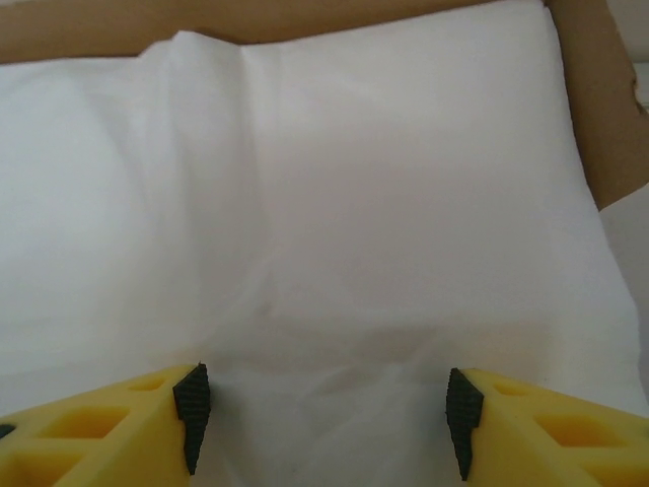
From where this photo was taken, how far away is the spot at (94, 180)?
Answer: 10.3cm
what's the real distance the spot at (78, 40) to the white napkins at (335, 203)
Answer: 9.2cm
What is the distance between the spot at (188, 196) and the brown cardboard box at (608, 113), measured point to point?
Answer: 10.7cm
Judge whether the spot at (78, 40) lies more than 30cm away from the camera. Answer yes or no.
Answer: No
